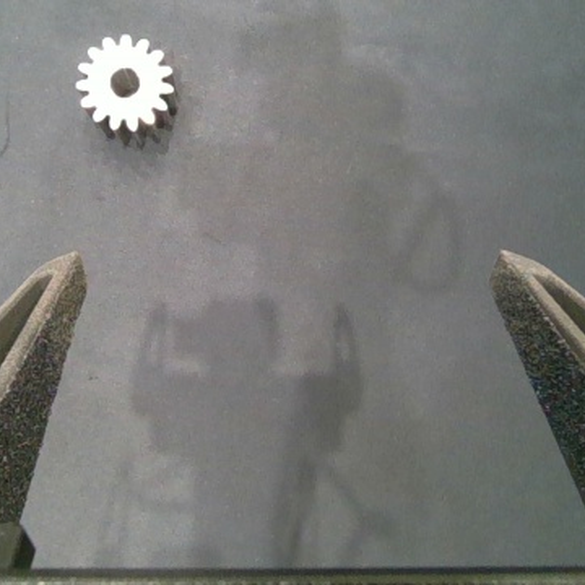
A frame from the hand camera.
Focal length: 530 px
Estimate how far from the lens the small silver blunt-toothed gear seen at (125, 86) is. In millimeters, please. 286
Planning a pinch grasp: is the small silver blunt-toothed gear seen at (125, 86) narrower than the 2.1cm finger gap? no
